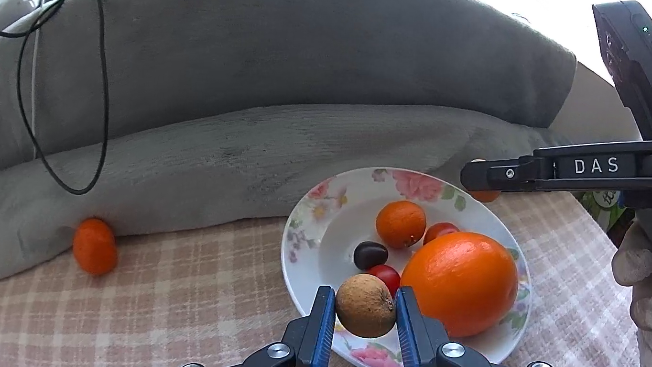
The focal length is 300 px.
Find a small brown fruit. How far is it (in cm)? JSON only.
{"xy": [364, 303], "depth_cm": 10.8}
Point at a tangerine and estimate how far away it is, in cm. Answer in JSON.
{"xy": [462, 277], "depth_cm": 14.8}
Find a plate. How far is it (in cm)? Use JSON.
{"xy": [335, 217], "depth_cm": 21.9}
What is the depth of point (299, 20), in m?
0.177
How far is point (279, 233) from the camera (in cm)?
22.4
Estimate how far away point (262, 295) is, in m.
0.184
